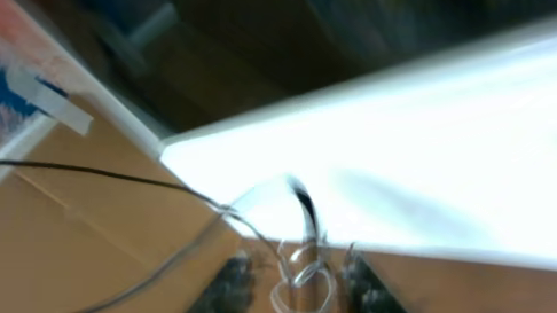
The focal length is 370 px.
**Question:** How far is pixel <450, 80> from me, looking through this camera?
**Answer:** 42.3 centimetres

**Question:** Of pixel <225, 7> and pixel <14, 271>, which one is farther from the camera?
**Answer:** pixel <225, 7>

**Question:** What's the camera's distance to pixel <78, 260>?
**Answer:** 85.4 centimetres

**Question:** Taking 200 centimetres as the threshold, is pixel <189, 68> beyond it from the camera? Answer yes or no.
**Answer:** no

